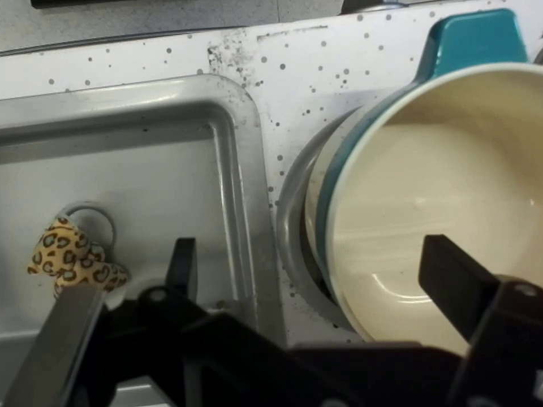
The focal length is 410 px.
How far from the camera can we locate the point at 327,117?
0.231m

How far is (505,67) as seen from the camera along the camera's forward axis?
0.502 ft

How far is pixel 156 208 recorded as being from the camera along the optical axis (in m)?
0.306

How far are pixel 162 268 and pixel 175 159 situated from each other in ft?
0.281

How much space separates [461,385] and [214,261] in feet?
0.833

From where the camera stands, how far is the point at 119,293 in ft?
1.037

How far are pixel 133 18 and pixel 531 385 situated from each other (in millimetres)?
816

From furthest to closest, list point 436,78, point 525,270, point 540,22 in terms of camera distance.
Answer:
1. point 540,22
2. point 525,270
3. point 436,78

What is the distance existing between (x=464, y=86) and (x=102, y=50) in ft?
0.571

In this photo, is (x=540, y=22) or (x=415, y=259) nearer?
(x=415, y=259)

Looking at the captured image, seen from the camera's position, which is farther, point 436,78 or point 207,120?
point 207,120

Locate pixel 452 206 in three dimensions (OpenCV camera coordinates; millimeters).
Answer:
(85, 1, 203)

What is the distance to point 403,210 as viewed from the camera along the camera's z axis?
8.03 inches

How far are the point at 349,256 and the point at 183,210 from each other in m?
0.148

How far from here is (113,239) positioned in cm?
30.6

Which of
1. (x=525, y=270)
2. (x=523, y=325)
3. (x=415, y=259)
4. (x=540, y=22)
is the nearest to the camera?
(x=523, y=325)

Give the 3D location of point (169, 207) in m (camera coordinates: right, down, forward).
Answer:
(-0.077, 0.003, 0.307)

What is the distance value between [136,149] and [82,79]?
0.279 ft

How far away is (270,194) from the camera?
0.781ft

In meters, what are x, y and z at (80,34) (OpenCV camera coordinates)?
(-0.348, -0.309, 0.734)

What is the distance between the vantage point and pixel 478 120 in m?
0.187

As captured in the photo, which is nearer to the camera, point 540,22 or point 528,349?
point 528,349

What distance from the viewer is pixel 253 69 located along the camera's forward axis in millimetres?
223
